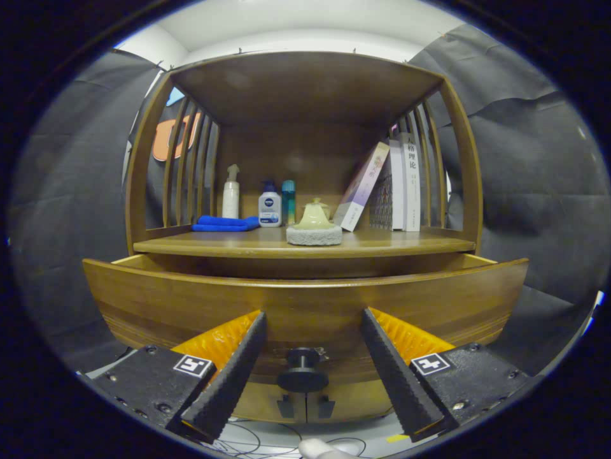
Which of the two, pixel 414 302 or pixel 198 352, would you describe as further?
pixel 414 302

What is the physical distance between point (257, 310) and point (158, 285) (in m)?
0.10

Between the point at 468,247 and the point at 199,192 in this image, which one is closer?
the point at 468,247

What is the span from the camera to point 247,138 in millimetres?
548

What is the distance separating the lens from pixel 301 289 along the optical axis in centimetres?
13.8

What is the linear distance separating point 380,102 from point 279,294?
530 millimetres

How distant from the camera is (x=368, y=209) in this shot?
0.57 m

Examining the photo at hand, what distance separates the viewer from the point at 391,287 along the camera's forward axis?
13.8 centimetres

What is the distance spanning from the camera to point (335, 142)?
555mm

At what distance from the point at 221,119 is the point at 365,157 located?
1.433ft

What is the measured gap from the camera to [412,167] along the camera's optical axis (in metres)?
0.40

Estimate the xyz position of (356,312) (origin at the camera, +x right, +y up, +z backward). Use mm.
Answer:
(38, -72, -140)

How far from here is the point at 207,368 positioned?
0.06m

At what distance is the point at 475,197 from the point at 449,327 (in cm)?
22.9

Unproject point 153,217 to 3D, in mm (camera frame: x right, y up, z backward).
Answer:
(-817, 79, -866)

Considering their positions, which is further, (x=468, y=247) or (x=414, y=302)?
(x=468, y=247)

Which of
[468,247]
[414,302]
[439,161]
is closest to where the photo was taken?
[414,302]

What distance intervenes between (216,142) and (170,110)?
0.82m

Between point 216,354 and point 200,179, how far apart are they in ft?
1.63

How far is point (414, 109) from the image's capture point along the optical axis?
364 millimetres

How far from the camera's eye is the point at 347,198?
478 mm

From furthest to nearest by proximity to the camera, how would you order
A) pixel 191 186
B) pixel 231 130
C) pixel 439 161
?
pixel 231 130 > pixel 191 186 > pixel 439 161

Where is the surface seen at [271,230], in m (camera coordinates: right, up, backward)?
(-0.077, -0.002, -0.461)
